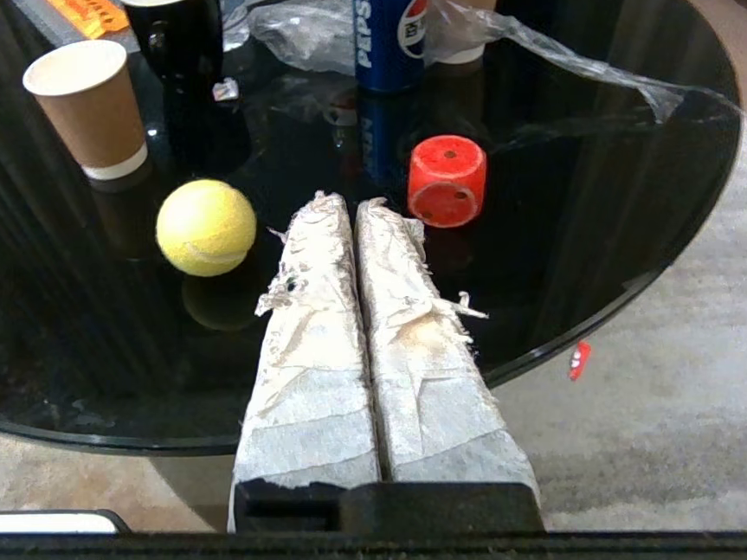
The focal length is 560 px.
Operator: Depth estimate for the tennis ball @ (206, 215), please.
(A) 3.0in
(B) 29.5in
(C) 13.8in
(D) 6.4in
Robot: (C) 13.8in
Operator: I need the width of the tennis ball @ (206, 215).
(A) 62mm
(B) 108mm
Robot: (A) 62mm
